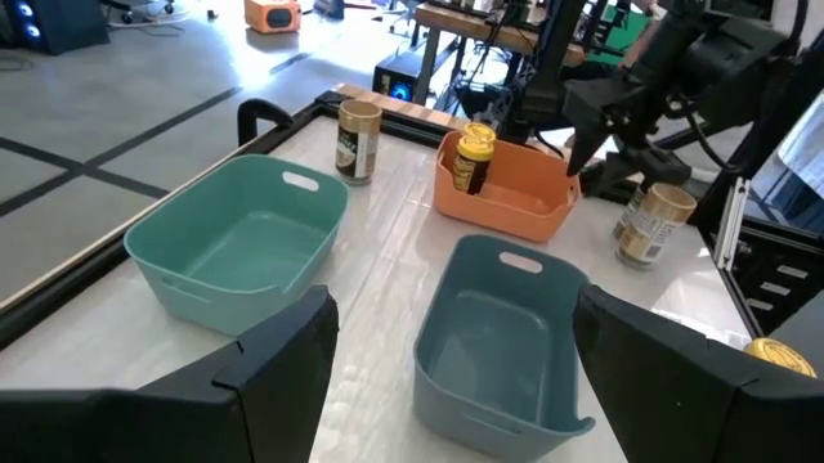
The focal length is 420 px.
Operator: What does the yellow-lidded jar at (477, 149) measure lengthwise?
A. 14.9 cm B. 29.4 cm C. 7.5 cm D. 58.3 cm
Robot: C. 7.5 cm
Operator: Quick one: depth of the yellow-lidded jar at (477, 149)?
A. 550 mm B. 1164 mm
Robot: A. 550 mm
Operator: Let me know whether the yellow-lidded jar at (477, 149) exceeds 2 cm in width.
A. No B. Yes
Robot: B. Yes
